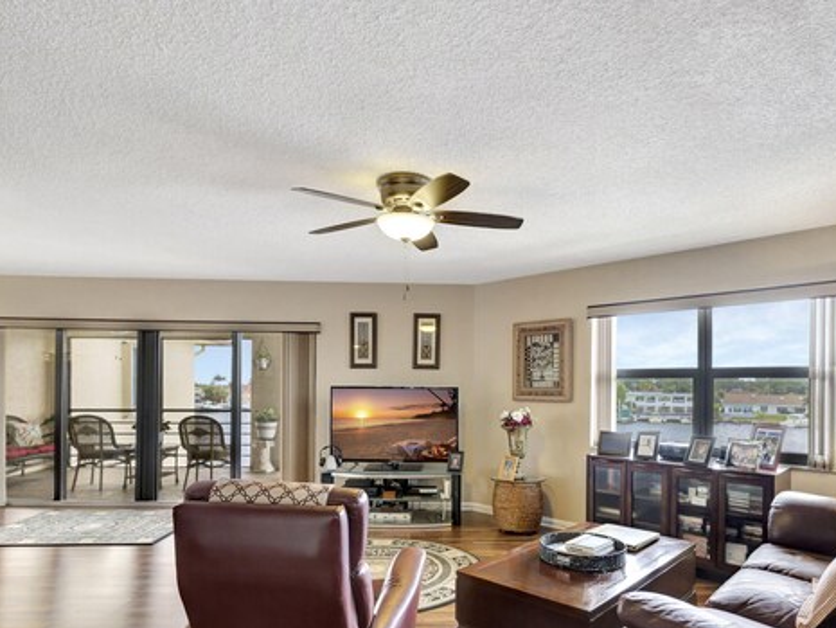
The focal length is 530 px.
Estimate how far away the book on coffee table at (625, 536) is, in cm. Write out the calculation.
Endpoints: (587, 530), (654, 543)
Actual size ≈ 37.5 cm
Apparent size = √((654 - 587)² + (543 - 530)²) = 68 px
Depth = focal length · actual size / apparent size = 530 · 37.5 / 68 = 292.3 cm
